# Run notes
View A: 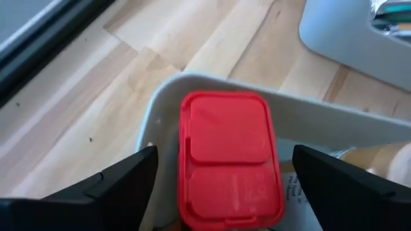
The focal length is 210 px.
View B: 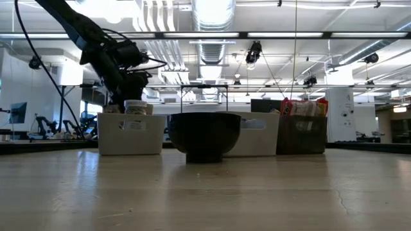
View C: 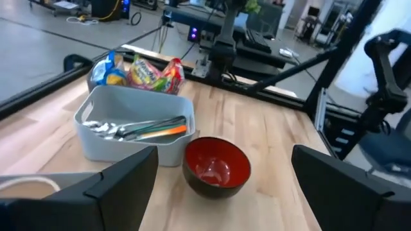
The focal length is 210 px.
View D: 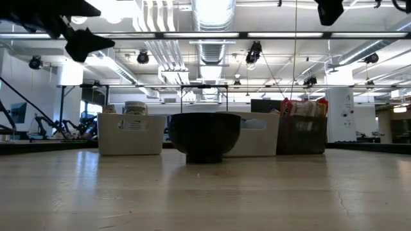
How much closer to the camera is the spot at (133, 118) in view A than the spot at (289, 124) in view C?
0.473 meters

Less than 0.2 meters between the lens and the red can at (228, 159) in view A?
yes

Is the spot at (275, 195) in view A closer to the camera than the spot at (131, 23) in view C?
yes

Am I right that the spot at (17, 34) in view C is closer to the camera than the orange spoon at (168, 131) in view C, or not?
no

